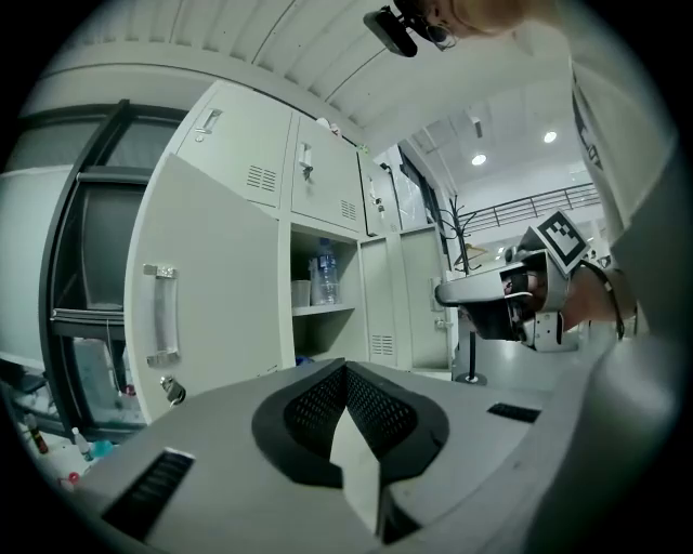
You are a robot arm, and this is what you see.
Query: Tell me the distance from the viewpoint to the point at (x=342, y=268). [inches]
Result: 24.8 in
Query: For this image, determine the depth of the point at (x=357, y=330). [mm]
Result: 564 mm
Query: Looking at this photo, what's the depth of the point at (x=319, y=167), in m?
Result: 0.477 m
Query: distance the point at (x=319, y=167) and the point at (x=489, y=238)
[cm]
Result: 593.3 cm
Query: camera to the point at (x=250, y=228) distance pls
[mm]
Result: 274 mm
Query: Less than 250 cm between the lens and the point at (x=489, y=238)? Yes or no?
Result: no
